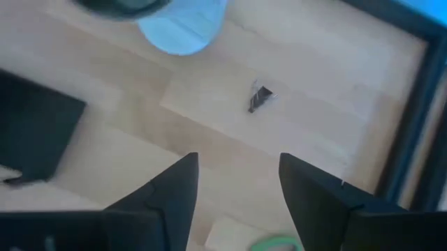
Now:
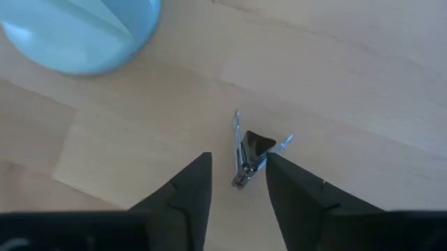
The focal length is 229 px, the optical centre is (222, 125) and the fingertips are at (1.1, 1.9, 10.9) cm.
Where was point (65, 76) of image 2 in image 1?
[169, 55]
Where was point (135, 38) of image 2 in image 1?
[206, 40]
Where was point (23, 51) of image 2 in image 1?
[148, 39]
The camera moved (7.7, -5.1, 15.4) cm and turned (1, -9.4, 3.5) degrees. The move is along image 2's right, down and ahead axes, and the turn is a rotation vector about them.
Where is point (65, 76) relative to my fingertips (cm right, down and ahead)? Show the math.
Same point in image 1: (169, 55)
Lens distortion: small
Without the rotation = (169, 55) rotated by (-1, 9.4, -3.5) degrees = (204, 63)
Shift in x = 204 − 65 = 139 px
Pixels from centre = 204 − 222 = -18 px
Depth = (focal length × move right − pixels from centre × move ahead) / shift = (229 × 7.7 − (-18) × 15.4) / 139 = (1763.3 − (-277.2)) / 139 = 2040.5 / 139 = 14.7 cm
Right of the camera ≈ -10.3 cm
Down from the camera ≈ -3.2 cm
From the fingertips = (right, down, depth) − fingertips = (-10.3, -3.2, 14.7) − (1.1, 1.9, 10.9) = (-11.4, -5.1, 3.8) cm
Would the fingertips close on that exact spot? no
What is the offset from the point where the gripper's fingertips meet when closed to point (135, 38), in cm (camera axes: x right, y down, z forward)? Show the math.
Same point in image 1: (206, 40)
Lens distortion: small
Without the rotation = (206, 40) rotated by (-1, 9.4, -3.5) degrees = (239, 44)
Shift in x = 239 − 135 = 104 px
Pixels from centre = 239 − 222 = 17 px
Depth = (focal length × move right − pixels from centre × move ahead) / shift = (229 × 7.7 − 17 × 15.4) / 104 = (1763.3 − 261.8) / 104 = 1501.5 / 104 = 14.4 cm
Right of the camera = (x − centre x) × depth / focal length = (135 − 222) × 14.4 / 229 = -5.5 cm
Down from the camera = (y − centre y) × depth / focal length = (38 − 125) × 14.4 / 229 = -5.5 cm
From the fingertips = (right, down, depth) − fingertips = (-5.5, -5.5, 14.4) − (1.1, 1.9, 10.9) = (-6.6, -7.4, 3.5) cm
Would the fingertips close on that exact spot? no
